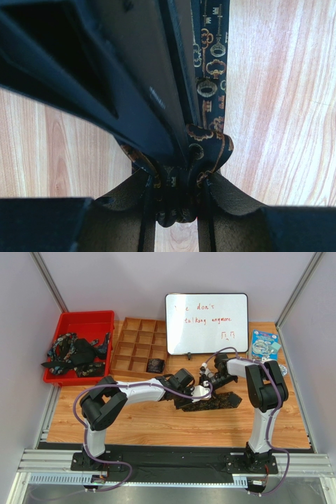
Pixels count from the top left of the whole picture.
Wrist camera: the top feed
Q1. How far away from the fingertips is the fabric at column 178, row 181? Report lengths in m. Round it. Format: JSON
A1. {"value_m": 0.04}

